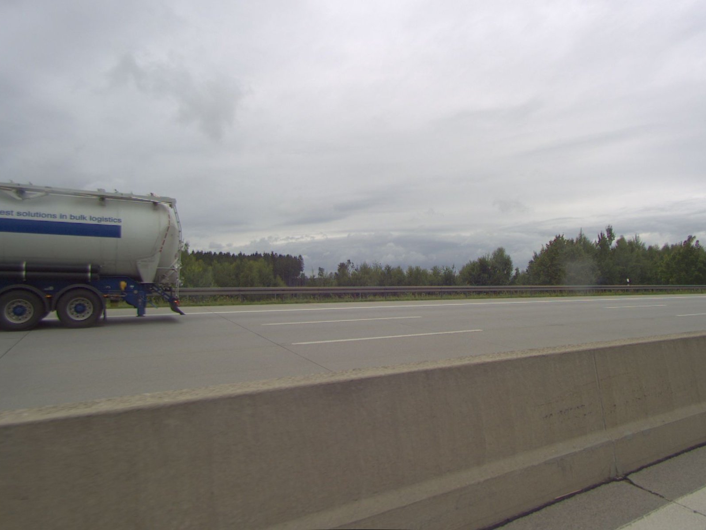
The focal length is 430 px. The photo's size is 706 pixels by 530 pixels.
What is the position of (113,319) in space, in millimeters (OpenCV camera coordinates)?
(-7193, 1560, 13260)

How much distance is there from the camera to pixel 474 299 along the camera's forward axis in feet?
75.6

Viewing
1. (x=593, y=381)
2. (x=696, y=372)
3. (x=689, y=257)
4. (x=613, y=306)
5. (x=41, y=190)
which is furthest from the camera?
(x=689, y=257)

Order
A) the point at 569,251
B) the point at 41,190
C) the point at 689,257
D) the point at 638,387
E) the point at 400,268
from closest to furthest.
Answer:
1. the point at 638,387
2. the point at 41,190
3. the point at 569,251
4. the point at 689,257
5. the point at 400,268

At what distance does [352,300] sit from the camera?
2080 cm

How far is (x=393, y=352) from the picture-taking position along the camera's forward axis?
355 inches

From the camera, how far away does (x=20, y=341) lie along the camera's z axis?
31.3 feet

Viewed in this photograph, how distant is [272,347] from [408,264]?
7072 cm

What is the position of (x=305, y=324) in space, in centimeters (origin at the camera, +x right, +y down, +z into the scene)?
(-137, 168, 1273)

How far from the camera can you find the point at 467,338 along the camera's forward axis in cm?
1083

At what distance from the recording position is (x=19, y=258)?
11576mm

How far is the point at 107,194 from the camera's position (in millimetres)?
12848

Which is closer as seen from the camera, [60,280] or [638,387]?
[638,387]

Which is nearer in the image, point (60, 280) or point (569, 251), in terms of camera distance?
point (60, 280)

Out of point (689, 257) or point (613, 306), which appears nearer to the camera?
point (613, 306)

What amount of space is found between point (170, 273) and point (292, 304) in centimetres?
592

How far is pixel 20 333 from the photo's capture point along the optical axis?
34.8ft

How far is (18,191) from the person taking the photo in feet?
38.5

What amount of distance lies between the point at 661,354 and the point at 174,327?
10847 mm

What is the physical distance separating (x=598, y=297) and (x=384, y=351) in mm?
21915

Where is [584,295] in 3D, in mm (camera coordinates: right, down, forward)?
(15027, 1908, 27750)

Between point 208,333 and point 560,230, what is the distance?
135ft

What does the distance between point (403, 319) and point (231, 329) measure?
566 centimetres
